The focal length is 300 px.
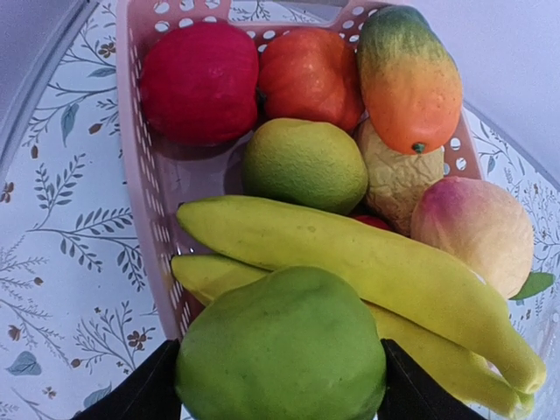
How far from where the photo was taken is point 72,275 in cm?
16.2

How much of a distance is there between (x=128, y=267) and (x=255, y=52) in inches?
6.02

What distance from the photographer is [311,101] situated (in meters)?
0.164

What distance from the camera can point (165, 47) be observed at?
134 mm

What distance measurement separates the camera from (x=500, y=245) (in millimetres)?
114

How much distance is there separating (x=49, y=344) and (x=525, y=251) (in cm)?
29.4

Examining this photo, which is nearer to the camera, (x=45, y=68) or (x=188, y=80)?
(x=188, y=80)

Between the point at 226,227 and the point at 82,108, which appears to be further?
the point at 82,108

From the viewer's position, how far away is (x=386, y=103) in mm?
139

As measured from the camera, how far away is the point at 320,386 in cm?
6.3

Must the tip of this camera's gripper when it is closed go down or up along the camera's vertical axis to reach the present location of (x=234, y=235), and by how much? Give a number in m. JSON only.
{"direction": "up", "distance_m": 0.039}

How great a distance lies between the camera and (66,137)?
171 mm

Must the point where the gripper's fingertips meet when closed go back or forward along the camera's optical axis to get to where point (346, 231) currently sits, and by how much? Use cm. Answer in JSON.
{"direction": "forward", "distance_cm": 3.6}

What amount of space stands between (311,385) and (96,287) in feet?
0.540

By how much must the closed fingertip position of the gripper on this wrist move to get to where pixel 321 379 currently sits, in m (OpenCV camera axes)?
(0.010, -0.010, -0.030)

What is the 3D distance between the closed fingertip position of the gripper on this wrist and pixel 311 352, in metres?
0.032

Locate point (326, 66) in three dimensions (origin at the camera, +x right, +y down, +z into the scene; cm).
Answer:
(2.9, -8.2, 16.2)

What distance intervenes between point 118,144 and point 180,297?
0.116m

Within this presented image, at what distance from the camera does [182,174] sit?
19.0 cm

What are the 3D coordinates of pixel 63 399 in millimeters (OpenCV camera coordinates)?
(-153, 138, 144)

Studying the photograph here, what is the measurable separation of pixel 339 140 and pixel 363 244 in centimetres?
5.7

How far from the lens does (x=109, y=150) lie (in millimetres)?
181

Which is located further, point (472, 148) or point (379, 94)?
point (472, 148)

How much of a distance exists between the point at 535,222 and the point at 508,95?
0.200 metres

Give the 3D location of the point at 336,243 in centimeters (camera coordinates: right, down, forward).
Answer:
(2.6, 1.6, 12.7)
